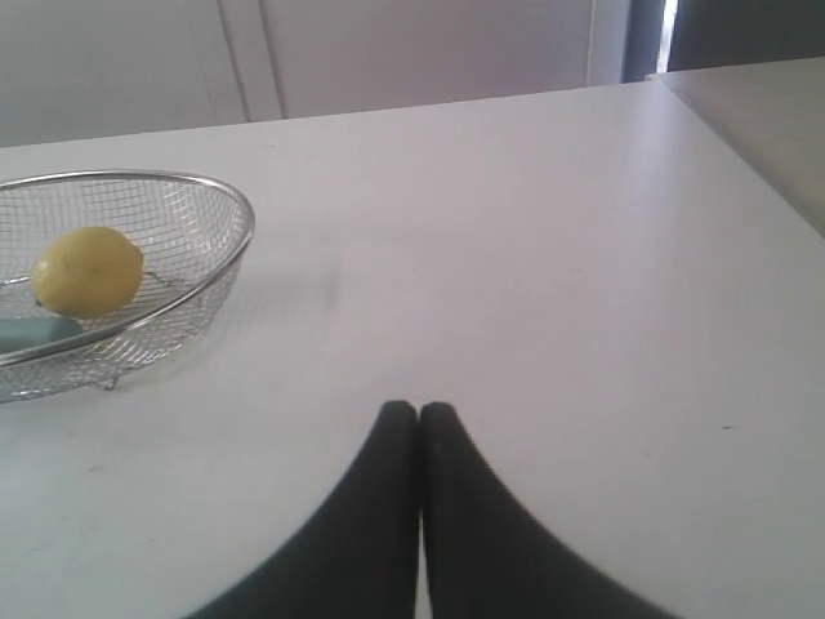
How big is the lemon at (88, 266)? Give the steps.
Physical span ~ 6.0 cm
Edges: (88, 227), (88, 319)
Span in pixels = 319 - 227 = 92 px
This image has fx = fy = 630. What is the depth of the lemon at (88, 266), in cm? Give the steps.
Distance = focal length * physical span / span in pixels = 630 * 6.0 / 92 = 41.1 cm
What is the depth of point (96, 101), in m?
1.01
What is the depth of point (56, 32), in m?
0.94
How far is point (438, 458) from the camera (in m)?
0.09
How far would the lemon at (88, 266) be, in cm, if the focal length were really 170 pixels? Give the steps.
Distance = focal length * physical span / span in pixels = 170 * 6.0 / 92 = 11.1 cm
